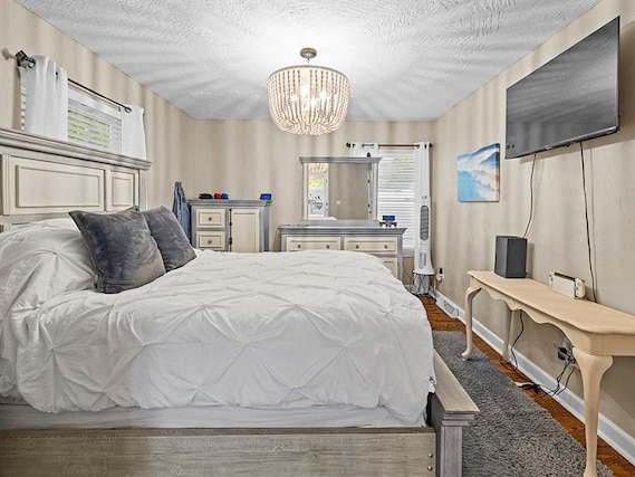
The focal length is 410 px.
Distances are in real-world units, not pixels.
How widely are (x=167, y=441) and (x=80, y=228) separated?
1.02 m

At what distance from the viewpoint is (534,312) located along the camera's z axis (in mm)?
2211

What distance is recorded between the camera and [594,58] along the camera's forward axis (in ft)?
7.06

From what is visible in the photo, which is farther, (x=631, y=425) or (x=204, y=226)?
(x=204, y=226)

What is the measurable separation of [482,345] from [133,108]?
3.67 meters

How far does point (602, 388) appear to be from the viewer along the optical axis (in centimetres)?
221

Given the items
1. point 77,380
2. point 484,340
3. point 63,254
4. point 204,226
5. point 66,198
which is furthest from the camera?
point 204,226

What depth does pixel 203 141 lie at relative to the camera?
5389 millimetres

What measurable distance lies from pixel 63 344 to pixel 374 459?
1169mm

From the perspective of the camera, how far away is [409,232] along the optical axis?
5.60 m

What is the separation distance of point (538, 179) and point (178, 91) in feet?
11.0

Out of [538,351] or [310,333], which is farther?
[538,351]

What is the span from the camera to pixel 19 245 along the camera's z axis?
66.8 inches

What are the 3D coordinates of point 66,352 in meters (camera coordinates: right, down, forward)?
(-0.88, 0.40, 1.46)

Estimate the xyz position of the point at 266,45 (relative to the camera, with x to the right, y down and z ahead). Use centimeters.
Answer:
(-36, -137, 294)

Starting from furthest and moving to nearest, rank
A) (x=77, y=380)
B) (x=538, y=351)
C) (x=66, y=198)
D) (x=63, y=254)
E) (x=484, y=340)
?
(x=484, y=340), (x=538, y=351), (x=66, y=198), (x=63, y=254), (x=77, y=380)

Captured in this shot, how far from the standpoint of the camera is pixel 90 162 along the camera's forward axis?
8.63 feet

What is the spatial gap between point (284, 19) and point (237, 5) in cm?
31

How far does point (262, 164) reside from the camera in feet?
17.7

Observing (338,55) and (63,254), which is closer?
(63,254)

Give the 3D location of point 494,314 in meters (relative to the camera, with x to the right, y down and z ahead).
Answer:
(1.54, 0.66, 3.58)

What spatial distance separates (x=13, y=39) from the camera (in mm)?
2360

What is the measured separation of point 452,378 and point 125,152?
315cm
